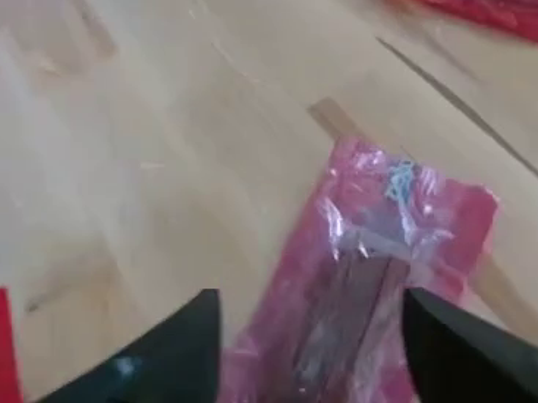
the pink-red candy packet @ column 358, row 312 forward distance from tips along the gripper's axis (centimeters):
3
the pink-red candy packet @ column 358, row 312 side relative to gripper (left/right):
right
